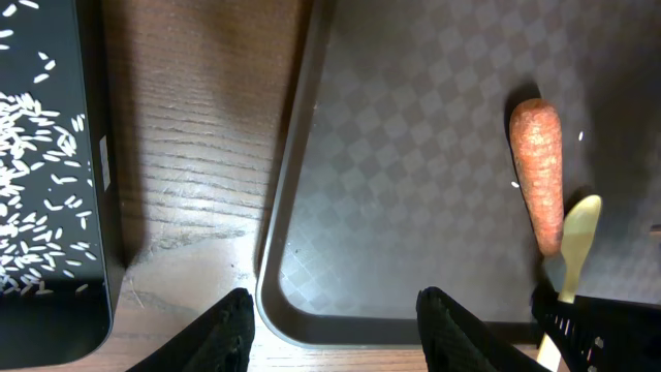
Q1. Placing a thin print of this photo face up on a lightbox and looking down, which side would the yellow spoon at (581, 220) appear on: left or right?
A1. right

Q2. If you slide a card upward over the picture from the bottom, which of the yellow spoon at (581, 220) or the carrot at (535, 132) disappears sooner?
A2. the yellow spoon

